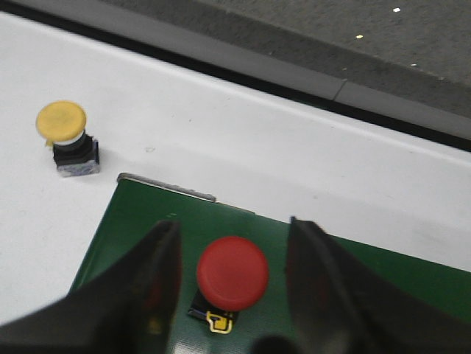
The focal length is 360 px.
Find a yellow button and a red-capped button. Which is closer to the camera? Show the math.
Yellow button: pixel (61, 121), depth ≈ 29.1 cm
Red-capped button: pixel (232, 265), depth ≈ 22.7 cm
Compare the depths: 22.7 < 29.1
Closer: red-capped button
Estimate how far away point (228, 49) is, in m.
0.40
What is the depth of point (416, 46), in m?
0.37
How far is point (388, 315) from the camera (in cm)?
6.7
